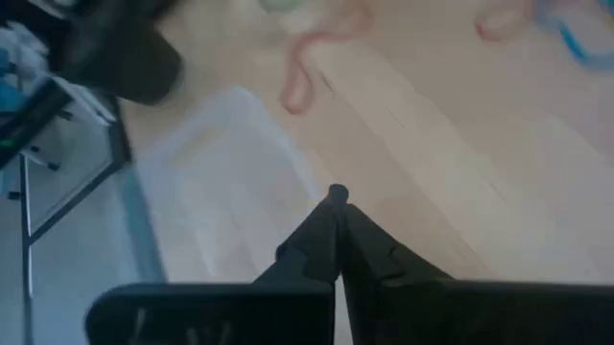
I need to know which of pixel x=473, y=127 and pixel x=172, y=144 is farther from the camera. Pixel x=172, y=144 lies farther out.
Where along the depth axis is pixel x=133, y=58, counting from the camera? The depth is 13.0 inches.
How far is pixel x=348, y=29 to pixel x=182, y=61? Around 8.8 inches.
